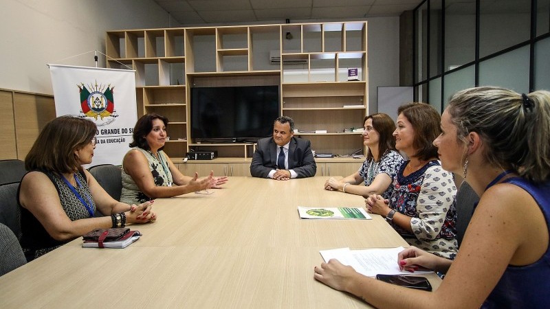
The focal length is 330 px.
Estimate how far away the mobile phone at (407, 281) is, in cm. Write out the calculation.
Edge pixels: (375, 276), (431, 285)
True size across the view ≈ 17.2 cm
Size in pixels = √((431 − 375)² + (285 − 276)²) = 57 px
Depth = focal length × true size ÷ size in pixels = 330 × 17.2 ÷ 57 = 99.6 cm
